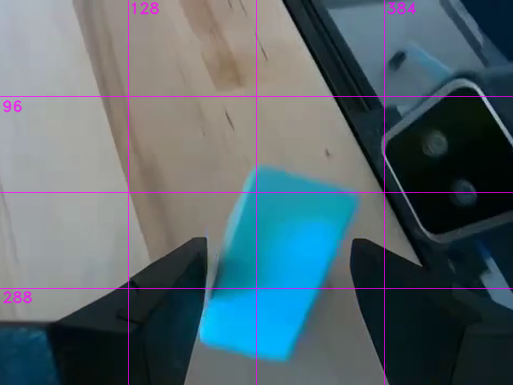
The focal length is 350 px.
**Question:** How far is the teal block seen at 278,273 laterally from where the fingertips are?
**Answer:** Left: 0.3 centimetres.

